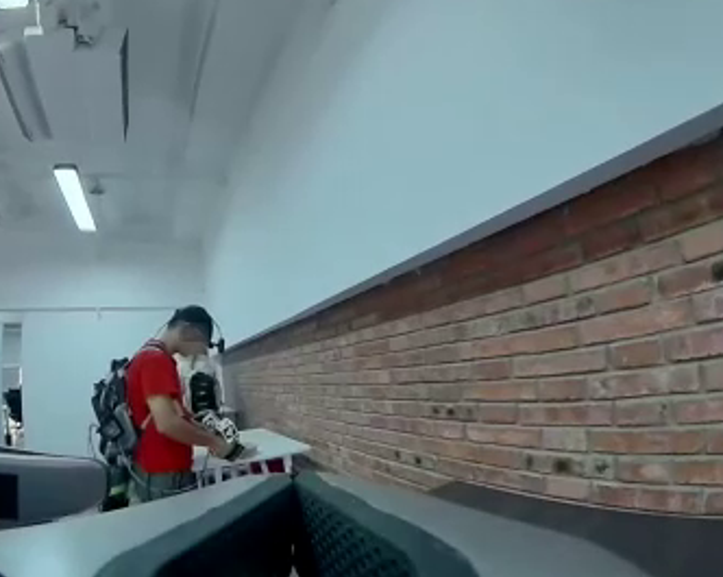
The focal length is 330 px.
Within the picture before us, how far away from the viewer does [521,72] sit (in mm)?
648

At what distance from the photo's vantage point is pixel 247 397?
2909mm

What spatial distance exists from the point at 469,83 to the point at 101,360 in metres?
4.393

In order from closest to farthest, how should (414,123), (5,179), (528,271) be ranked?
1. (528,271)
2. (414,123)
3. (5,179)

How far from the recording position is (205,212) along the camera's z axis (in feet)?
12.372

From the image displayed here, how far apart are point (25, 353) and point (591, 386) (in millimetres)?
4922

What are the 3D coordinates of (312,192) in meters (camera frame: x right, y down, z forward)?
(-0.219, -0.448, 1.494)

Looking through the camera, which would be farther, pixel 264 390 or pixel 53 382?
pixel 53 382

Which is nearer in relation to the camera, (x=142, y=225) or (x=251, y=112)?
(x=251, y=112)

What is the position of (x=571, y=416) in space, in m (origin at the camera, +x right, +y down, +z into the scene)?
(0.490, 0.283, 0.685)

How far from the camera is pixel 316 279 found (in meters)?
1.451

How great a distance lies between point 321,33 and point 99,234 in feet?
12.902

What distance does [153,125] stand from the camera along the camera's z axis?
2256 millimetres

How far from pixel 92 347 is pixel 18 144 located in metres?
2.464

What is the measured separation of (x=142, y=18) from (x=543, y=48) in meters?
2.163

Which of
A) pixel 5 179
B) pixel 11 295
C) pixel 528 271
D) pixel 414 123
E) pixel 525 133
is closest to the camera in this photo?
pixel 525 133

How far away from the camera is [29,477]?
72 millimetres

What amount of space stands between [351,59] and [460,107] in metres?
0.673

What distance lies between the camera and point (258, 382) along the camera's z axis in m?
2.618

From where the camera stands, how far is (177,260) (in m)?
4.026

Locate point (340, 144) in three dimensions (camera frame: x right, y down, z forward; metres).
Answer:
(-0.071, -0.581, 1.283)

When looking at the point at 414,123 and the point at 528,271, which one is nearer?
the point at 528,271

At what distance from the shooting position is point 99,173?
2.558 m
